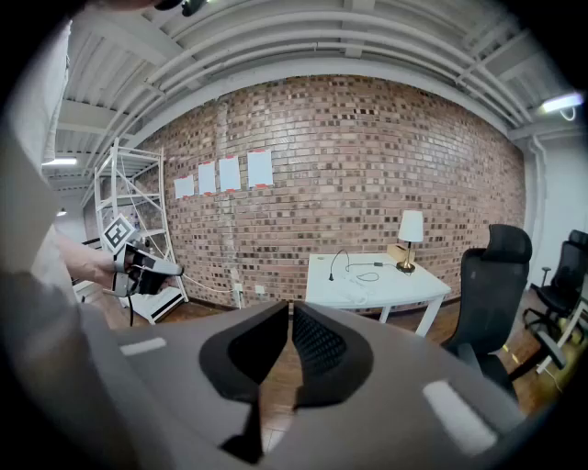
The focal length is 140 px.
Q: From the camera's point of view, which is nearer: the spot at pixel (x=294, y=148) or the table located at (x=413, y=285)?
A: The table located at (x=413, y=285) is closest.
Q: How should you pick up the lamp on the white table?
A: Grip it gently by its base or stem rather than the shade, and keep it upright.
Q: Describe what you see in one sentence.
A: I see a room with a brick wall, a white table with a lamp on it, black office chairs, a white metal shelf, and a person's hand holding a device on the left.
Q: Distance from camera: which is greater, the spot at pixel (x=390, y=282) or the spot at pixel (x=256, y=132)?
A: The spot at pixel (x=256, y=132) is the farther one.
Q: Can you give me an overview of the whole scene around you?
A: This is an indoor space with a brick wall, exposed white ceiling beams and pipes, and a wooden-looking floor. A white table with a lamp and a dark cable stands near the wall, with black office chairs to its right and a white metal shelving unit to the left. Four sheets of paper are taped to the wall, and my dark gripper fingers are in the foreground.
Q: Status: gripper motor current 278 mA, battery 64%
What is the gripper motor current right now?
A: 278 mA
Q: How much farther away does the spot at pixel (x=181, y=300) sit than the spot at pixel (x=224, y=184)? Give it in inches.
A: 12.4 inches.
